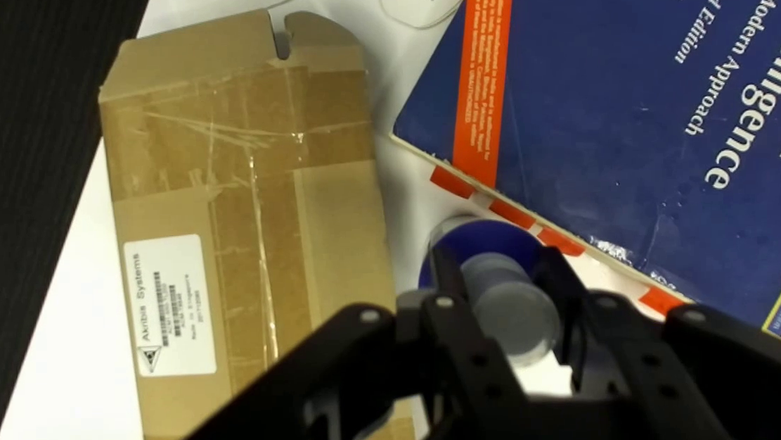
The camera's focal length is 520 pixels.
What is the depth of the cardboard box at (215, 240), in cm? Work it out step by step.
True size ≈ 15.0 cm
Edge pixels: (120, 253), (383, 218)
Size in pixels = sqrt((383 - 120)^2 + (253 - 218)^2) = 265 px
Depth = focal length * true size / size in pixels = 520 * 15.0 / 265 = 29.4 cm
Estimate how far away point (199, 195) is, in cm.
27.9
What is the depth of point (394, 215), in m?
0.324
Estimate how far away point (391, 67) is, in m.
0.323
